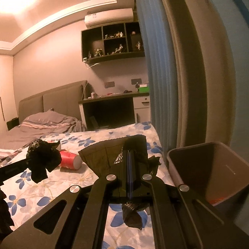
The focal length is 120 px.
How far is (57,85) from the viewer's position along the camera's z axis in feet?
6.394

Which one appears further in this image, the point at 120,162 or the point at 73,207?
the point at 120,162

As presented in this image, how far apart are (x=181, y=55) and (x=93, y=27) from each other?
6.378 ft

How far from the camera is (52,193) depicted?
0.253 meters

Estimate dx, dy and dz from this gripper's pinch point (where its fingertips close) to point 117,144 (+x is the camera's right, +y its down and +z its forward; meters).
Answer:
(-0.014, -0.014, 0.007)

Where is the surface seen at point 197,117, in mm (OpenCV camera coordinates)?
(291, -31, 408)

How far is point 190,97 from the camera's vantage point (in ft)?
1.310

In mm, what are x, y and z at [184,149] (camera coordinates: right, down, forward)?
(192, 81, 342)

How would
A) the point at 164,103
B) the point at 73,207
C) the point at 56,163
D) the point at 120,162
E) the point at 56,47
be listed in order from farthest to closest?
the point at 56,47
the point at 164,103
the point at 56,163
the point at 120,162
the point at 73,207

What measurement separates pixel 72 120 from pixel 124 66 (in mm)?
1234

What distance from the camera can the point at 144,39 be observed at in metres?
1.106

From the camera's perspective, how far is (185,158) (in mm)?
348

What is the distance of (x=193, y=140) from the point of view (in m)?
0.446

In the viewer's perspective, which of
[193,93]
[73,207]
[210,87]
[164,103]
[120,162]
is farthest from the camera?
[164,103]

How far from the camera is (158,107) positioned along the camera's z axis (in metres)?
1.046

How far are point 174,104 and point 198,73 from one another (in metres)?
0.235

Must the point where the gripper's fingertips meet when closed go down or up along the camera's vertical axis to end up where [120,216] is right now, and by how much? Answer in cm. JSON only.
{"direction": "down", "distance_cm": 15.5}

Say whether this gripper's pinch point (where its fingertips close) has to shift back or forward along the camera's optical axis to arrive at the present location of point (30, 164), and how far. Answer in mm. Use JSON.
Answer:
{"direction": "forward", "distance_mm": 46}

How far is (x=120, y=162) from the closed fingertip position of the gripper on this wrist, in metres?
0.026

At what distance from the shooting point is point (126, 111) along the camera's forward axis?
1.659 meters

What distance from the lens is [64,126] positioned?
144.4cm

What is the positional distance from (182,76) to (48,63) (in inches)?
99.17

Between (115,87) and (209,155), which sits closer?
(209,155)

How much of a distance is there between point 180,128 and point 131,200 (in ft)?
1.785

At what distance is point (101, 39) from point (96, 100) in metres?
1.154

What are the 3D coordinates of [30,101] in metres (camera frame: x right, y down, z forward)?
(-1.994, -0.496, 1.878)

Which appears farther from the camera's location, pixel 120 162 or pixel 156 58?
pixel 156 58
